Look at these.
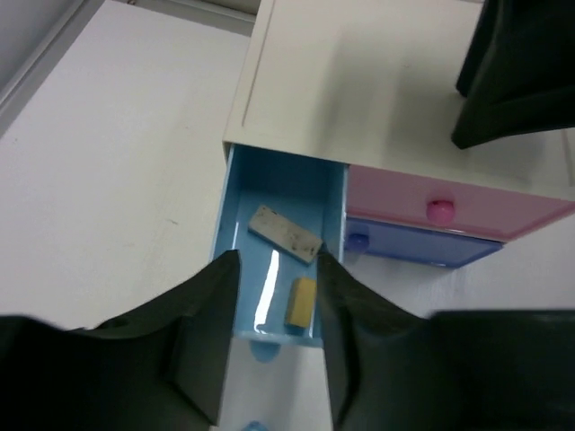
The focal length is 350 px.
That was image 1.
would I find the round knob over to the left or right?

Right.

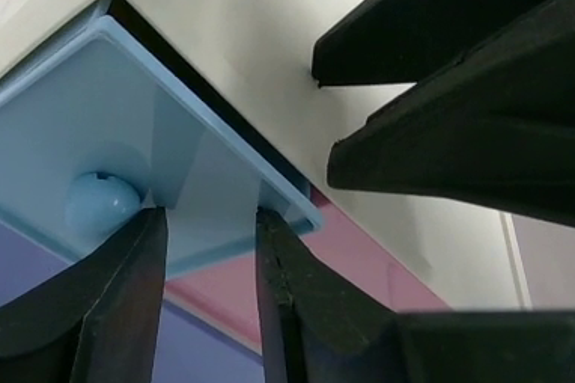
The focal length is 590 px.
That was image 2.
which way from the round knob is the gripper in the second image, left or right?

Right.

